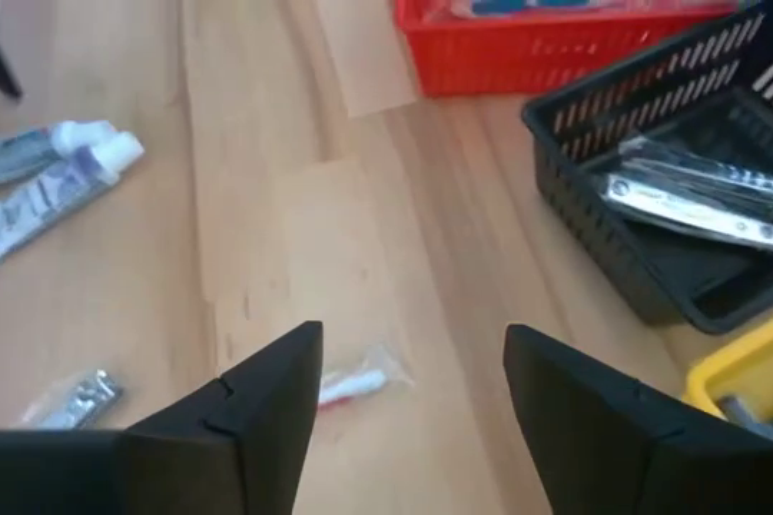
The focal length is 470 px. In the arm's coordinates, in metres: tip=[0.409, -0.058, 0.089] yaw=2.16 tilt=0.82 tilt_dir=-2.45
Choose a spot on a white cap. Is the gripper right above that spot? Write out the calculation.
White cap: at (118, 152)
Going straight down, the gripper lands at: (430, 406)
Offset right in the picture: about -0.163 m
Offset up in the picture: about 0.132 m
Picture right, in the arm's axes = (cos(yaw), sin(yaw)) = (cos(2.16), sin(2.16)) = (-0.556, 0.831)
Picture up, in the arm's axes = (-sin(yaw), cos(yaw)) = (-0.831, -0.556)
Move = offset right * picture right + offset up * picture up = -0.163 * (-0.556, 0.831) + 0.132 * (-0.831, -0.556) = (-0.019, -0.209) m
New position = tip + move = (0.409, -0.058) + (-0.019, -0.209) = (0.390, -0.267) m
Length of the move = sqrt((-0.019)^2 + (-0.209)^2) = 0.210 m
Lined up (within 0.02 m)? 0.210 >= 0.02, so no
